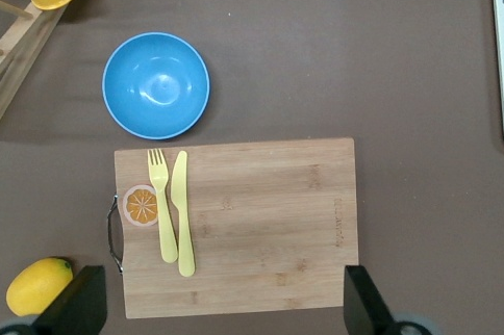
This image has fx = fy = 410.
How wide should I open the fingers to get around the plate located at 156,85?
approx. 138 millimetres

How wide should I open the fingers to get around the orange located at 140,205?
approx. 47 millimetres

So how far away from us is the plate located at 156,85 in this picture?
approx. 552 millimetres

I want to know how far the cutting board located at 272,203 is from the camera.
approx. 558 millimetres

Could you estimate how far the orange located at 140,205 is from the camera?
approx. 553 millimetres

